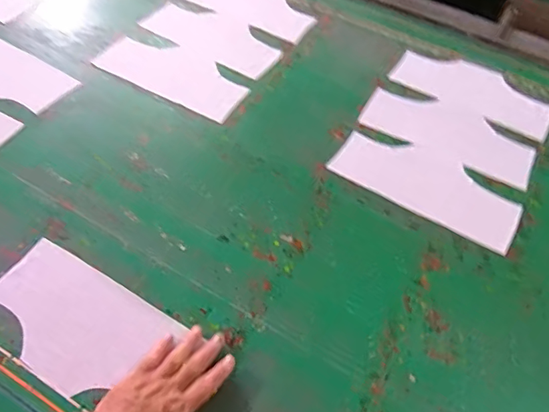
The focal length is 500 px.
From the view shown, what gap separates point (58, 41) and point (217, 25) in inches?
14.00

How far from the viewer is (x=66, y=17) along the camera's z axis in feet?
3.711

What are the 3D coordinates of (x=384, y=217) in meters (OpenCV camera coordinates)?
(0.181, 0.018, 0.835)

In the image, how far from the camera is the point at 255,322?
68.9 cm

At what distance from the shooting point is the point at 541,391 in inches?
26.48

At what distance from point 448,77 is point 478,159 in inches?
9.01

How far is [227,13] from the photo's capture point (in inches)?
47.16

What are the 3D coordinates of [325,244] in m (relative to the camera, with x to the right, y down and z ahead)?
(0.079, 0.060, 0.786)

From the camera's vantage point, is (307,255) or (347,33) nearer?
(307,255)

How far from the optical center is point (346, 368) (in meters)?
0.663

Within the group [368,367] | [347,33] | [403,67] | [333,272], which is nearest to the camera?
[368,367]

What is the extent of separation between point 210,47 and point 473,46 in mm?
623

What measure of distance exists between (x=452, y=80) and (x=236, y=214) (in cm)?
58.0

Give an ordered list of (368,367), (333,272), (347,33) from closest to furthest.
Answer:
(368,367)
(333,272)
(347,33)

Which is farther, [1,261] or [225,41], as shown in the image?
[225,41]

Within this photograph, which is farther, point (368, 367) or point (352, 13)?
point (352, 13)

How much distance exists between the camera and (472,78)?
3.534ft

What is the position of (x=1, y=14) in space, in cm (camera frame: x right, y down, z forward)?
(-77.1, -54.2, 137.5)

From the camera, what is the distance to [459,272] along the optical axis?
0.790m

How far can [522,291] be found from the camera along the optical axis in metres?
0.780

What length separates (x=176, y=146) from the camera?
0.883 meters

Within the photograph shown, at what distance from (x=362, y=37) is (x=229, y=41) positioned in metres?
0.322

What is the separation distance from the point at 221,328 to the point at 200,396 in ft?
0.329
